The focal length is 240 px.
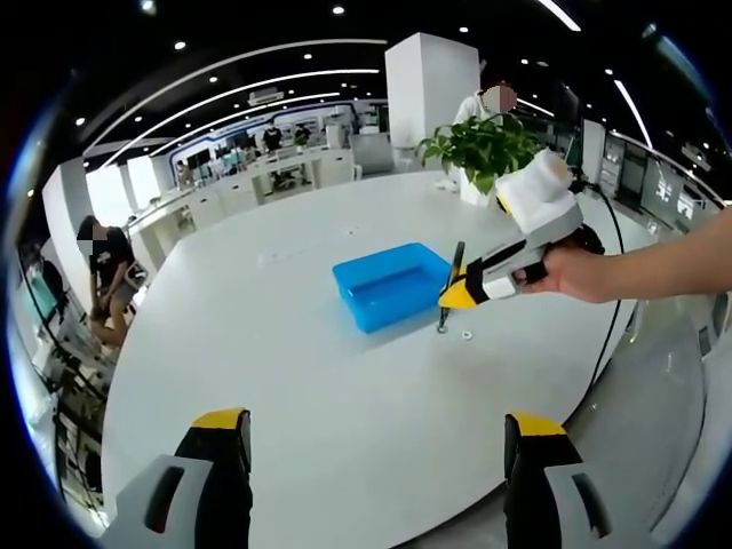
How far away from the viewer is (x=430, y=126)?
2.343 metres

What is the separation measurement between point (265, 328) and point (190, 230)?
3.268 metres

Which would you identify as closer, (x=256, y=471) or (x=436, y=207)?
(x=256, y=471)

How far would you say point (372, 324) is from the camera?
0.336 meters

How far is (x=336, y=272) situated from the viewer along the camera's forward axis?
382 mm

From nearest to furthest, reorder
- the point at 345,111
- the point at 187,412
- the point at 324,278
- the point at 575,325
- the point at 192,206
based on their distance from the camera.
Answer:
the point at 187,412 < the point at 575,325 < the point at 324,278 < the point at 192,206 < the point at 345,111

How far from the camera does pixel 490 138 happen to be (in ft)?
1.714

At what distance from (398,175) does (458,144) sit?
52.5cm

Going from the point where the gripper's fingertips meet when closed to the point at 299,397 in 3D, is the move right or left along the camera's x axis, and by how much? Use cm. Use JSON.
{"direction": "left", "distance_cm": 10.3}

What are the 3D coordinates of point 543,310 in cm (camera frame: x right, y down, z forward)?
(28.6, 2.7, 34.9)

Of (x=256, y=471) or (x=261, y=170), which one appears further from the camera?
(x=261, y=170)

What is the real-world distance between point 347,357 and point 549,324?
326mm

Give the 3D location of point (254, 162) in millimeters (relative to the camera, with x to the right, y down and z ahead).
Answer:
(-2212, -2347, 3399)

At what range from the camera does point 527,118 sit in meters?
3.710

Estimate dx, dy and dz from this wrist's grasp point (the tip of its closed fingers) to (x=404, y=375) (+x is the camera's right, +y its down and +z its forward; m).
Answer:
(0.028, 0.042, 0.173)

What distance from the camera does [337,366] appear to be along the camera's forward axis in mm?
305

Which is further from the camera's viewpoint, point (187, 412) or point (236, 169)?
point (236, 169)

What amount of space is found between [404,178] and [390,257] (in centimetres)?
78.0

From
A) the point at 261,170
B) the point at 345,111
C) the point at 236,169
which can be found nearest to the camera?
the point at 261,170

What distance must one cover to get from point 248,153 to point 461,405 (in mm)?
5122

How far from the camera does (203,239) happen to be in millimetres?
729

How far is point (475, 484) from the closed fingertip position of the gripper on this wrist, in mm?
173

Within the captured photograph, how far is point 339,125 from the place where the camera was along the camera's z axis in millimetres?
2442

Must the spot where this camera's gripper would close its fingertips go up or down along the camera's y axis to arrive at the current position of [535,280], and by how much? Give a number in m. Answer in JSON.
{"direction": "up", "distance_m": 0.074}

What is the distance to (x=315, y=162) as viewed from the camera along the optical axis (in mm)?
2386

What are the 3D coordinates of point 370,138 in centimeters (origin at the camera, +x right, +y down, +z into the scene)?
(-9.4, -161.2, 211.4)

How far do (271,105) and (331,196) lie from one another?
4.987m
